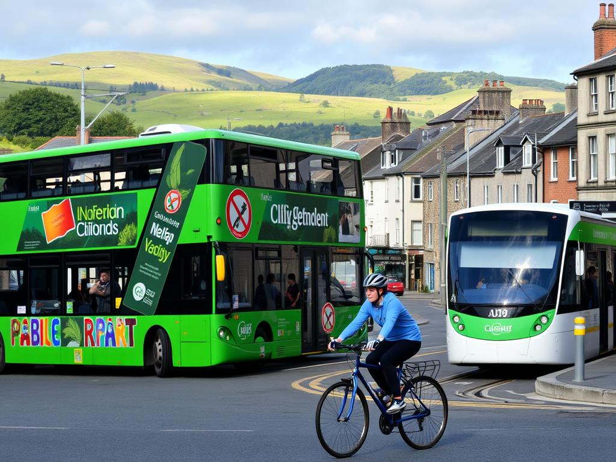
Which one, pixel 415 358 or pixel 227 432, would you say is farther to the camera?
pixel 415 358

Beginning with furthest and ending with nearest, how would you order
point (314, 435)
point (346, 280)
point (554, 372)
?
point (346, 280), point (554, 372), point (314, 435)

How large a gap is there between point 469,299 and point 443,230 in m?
33.5

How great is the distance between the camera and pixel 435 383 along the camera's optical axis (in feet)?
35.7

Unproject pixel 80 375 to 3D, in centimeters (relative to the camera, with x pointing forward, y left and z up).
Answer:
(2216, 454, -288)

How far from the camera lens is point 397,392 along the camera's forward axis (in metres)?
10.6

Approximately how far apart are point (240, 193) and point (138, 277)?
2.44m

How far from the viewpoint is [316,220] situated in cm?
2211

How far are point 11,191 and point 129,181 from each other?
333 centimetres

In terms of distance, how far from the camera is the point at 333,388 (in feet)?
33.3

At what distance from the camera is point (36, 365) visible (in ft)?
84.6

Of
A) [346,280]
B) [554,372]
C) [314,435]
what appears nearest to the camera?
[314,435]

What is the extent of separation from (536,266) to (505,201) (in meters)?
51.5

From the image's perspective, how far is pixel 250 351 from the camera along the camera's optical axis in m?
20.0

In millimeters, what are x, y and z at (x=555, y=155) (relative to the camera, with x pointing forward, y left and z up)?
(60802, -13686, 4175)

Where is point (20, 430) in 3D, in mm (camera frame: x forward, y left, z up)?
(12912, 3351, -2322)

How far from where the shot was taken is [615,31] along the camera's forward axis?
58380mm

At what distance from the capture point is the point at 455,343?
18.7 metres

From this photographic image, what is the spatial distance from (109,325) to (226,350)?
2.70m

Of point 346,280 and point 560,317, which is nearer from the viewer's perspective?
point 560,317

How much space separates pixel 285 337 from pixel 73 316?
4091 millimetres

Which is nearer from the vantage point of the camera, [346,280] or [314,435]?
[314,435]

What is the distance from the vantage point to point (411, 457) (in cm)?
1028
